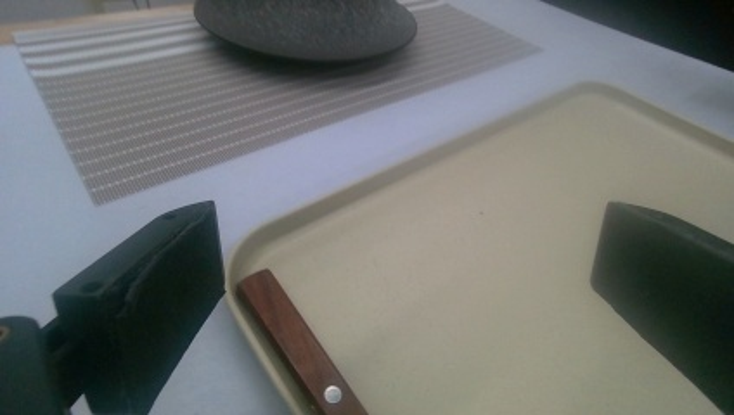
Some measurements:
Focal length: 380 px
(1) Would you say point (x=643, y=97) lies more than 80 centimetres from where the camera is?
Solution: no
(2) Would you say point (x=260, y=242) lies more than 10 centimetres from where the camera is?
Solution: yes
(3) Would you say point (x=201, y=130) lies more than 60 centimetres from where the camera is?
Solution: no
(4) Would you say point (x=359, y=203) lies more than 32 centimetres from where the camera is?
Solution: no
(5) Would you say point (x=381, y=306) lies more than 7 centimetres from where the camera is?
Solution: yes
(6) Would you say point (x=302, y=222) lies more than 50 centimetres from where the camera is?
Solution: no
